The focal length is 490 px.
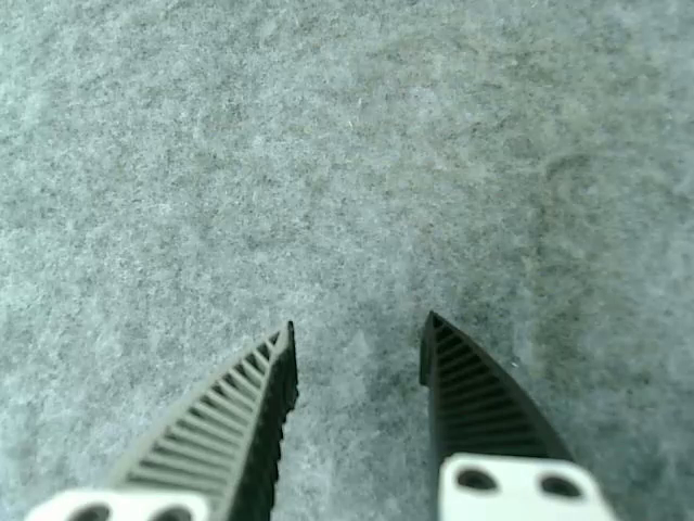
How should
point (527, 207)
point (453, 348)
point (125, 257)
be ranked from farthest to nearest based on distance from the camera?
point (125, 257) → point (527, 207) → point (453, 348)

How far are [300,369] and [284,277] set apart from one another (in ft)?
0.091

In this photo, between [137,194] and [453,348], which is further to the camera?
[137,194]

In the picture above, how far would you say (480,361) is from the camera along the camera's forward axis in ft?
0.353

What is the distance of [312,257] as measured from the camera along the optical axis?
147 mm

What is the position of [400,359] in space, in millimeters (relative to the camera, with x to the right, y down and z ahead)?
(16, 27, 135)

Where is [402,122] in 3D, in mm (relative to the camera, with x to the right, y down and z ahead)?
(19, -44, 153)

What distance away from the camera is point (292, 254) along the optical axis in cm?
14.9

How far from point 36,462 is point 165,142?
108 millimetres

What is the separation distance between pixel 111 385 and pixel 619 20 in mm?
189

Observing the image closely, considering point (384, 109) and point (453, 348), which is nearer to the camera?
point (453, 348)

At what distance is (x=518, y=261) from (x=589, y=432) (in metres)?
0.046

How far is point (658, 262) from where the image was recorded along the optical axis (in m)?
0.129

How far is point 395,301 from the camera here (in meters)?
0.139

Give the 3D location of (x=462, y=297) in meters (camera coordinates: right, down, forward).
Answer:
(0.033, 0.010, 0.136)

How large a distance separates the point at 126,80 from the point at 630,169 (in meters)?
0.168

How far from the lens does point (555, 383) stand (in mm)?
126

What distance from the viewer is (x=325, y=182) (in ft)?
0.502

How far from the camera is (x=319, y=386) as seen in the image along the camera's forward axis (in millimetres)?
137

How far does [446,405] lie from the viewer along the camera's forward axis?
0.321 ft

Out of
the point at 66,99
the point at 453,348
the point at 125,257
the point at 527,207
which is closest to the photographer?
the point at 453,348

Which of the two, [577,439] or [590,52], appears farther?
[590,52]
